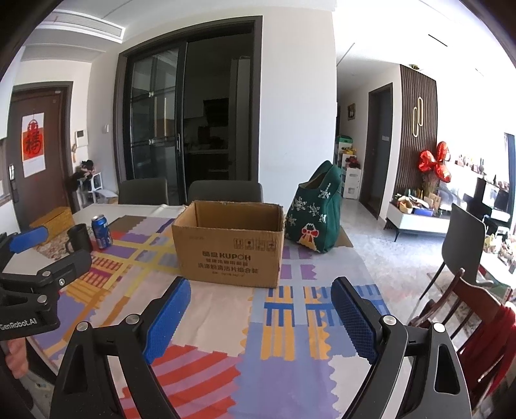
**Question:** What would the green knitted bag at [312, 224] measure tip to tip?
**Answer:** 0.254 m

